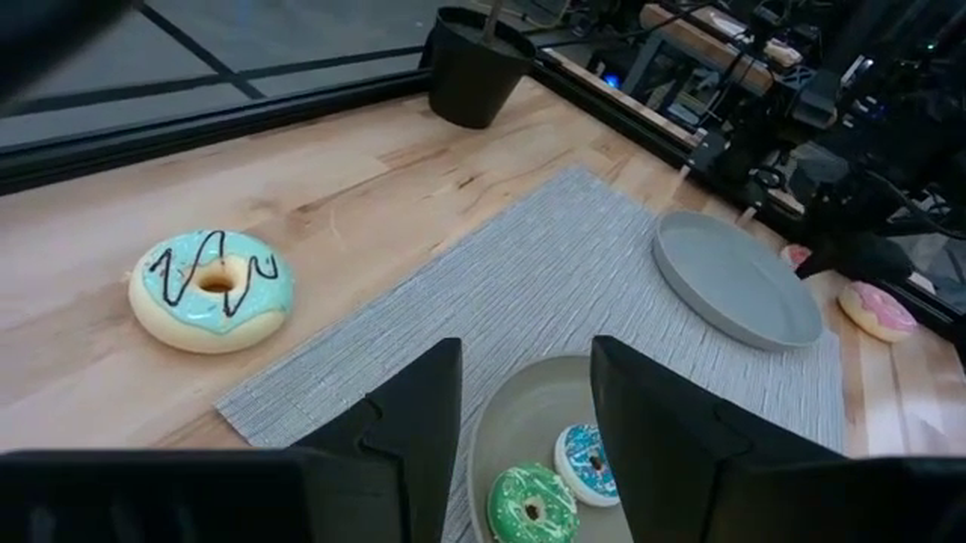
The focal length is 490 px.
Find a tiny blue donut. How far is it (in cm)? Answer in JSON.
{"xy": [581, 465], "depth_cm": 28.1}
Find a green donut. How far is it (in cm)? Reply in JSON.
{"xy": [532, 506], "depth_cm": 25.5}
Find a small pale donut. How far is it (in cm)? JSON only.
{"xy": [209, 287], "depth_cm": 28.5}
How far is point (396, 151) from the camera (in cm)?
48.7
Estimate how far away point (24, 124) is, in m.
1.422
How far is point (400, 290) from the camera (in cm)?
35.8
